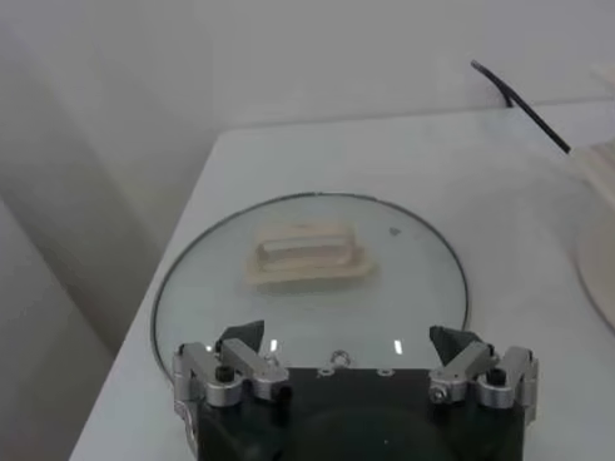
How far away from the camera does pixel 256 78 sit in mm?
587

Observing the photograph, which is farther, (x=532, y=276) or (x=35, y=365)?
(x=35, y=365)

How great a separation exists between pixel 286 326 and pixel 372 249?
0.112 metres

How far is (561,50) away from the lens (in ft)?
1.830

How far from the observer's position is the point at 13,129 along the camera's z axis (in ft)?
2.105

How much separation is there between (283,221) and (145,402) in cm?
21.0

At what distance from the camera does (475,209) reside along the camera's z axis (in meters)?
0.427

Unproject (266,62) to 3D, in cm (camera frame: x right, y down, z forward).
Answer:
(-5.7, -23.3, 57.3)

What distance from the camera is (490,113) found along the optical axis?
1.943 feet

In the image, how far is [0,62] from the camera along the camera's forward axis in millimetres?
578

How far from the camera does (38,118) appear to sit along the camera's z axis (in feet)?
2.065

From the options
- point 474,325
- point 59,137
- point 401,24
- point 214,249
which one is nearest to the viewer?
point 474,325

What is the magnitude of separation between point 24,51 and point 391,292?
22.93 inches

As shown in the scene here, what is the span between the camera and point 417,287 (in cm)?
34.9

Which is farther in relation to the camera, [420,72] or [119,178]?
[119,178]

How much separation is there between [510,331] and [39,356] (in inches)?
24.40

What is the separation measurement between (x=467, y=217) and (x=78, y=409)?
66.1 centimetres

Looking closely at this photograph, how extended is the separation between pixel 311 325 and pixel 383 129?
0.348 m

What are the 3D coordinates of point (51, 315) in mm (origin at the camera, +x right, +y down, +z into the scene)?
(-384, 127, 634)

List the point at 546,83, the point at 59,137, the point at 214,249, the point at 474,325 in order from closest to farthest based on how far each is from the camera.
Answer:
1. the point at 474,325
2. the point at 214,249
3. the point at 546,83
4. the point at 59,137

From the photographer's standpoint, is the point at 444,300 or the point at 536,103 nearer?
the point at 444,300

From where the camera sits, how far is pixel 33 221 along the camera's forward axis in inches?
29.58

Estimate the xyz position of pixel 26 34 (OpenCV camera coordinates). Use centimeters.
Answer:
(-36.8, -25.7, 55.5)
